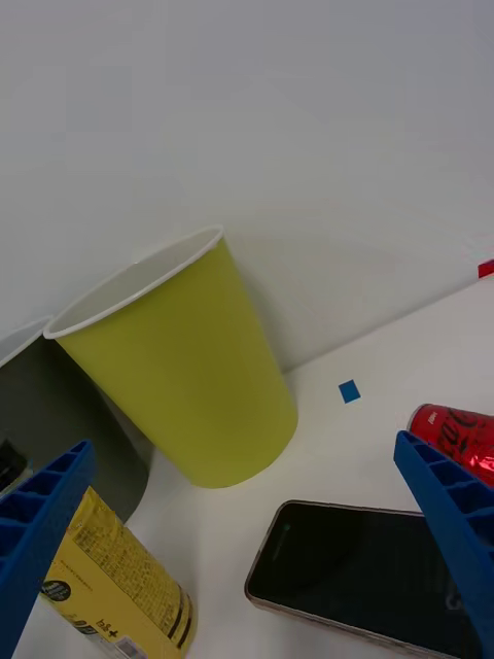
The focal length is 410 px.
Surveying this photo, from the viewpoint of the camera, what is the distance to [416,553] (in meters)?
0.241

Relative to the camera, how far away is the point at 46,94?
0.415 m

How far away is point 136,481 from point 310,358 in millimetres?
278

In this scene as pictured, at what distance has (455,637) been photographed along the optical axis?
0.198m

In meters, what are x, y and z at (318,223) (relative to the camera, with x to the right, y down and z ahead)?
(0.089, -0.130, 0.491)

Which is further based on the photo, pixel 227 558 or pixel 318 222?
pixel 318 222

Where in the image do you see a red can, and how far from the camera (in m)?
(461, 435), 0.284 m

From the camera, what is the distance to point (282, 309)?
53.6 centimetres

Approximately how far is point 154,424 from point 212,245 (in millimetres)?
181

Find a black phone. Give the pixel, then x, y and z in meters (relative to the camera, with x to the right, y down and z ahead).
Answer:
(360, 571), at (0.071, 0.149, 0.247)

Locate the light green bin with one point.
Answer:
(185, 360)

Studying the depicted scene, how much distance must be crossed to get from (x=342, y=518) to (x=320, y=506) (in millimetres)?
21

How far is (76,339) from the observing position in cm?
34.0

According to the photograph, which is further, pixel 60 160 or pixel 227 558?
pixel 60 160

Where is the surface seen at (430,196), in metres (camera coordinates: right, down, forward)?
(0.224, -0.163, 0.486)

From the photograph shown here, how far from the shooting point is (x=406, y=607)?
0.219 meters

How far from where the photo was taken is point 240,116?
0.435 m

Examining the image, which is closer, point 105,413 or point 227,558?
point 227,558

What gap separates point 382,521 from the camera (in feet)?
0.884

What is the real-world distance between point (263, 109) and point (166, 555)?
18.47 inches
